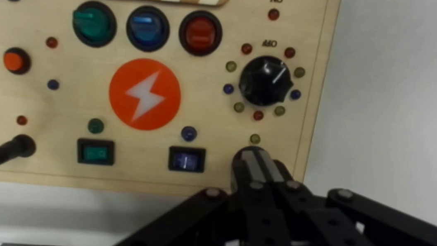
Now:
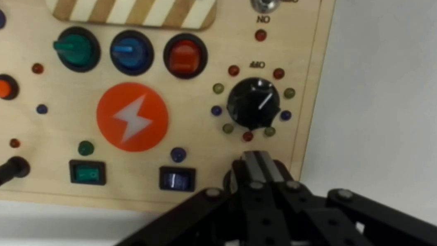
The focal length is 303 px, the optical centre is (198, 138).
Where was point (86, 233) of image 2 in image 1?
[76, 225]
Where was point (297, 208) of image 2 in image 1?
on the gripper
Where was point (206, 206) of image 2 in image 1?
on the gripper
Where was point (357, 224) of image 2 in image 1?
on the gripper
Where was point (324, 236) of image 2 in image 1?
on the gripper
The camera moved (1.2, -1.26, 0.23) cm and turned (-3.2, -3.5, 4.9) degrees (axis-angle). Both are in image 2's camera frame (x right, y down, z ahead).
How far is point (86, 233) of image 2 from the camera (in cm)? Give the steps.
In image 1: (76, 225)
Lens distortion: small
With the camera's turn undone = (76, 225) rotated by (3.2, 3.5, -4.9) degrees = (105, 214)
Disparity in x = 105 - 86 = 19 px
Pixels from centre = 105 - 198 = -93 px
Depth = (focal length × move right - pixels from centre × move ahead) / disparity = (303 × 1.2 - (-93) × 0.23) / 19 = (363.6 - (-21.39)) / 19 = 384.99 / 19 = 20.3 cm
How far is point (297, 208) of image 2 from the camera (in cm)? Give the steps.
In image 1: it moves with the camera, so can't triangulate
Depth by eye ≈ 11.3 cm
